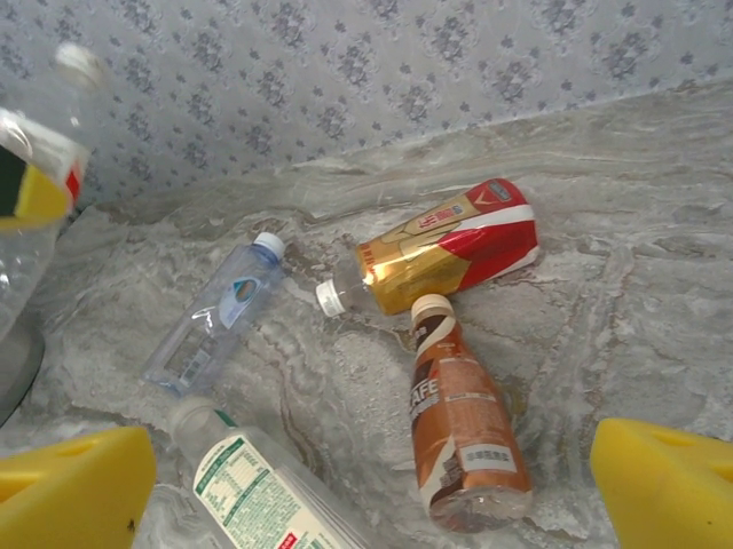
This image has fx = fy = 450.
If I want to set a napkin beside the red-gold bottle at <452, 245> on the side away from the bluish bottle at <212, 321>, which side of the red-gold bottle at <452, 245> is that in the image, right or left?

Right.

Panning a tight window horizontally from the red-gold bottle at <452, 245> toward the bluish bottle at <212, 321>: is that a pan to the right or left?

Left.

